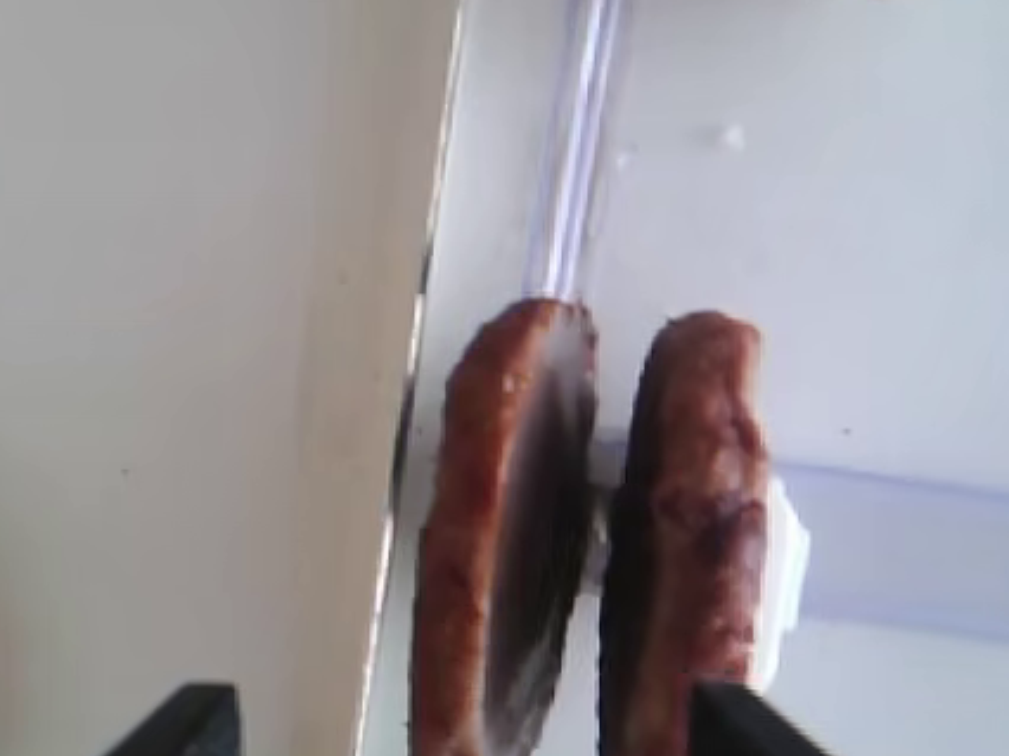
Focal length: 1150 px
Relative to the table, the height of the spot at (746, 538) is 10 cm.
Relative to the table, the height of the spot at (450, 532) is 9 cm.
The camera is 25 cm above the table.
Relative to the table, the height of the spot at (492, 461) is 9 cm.
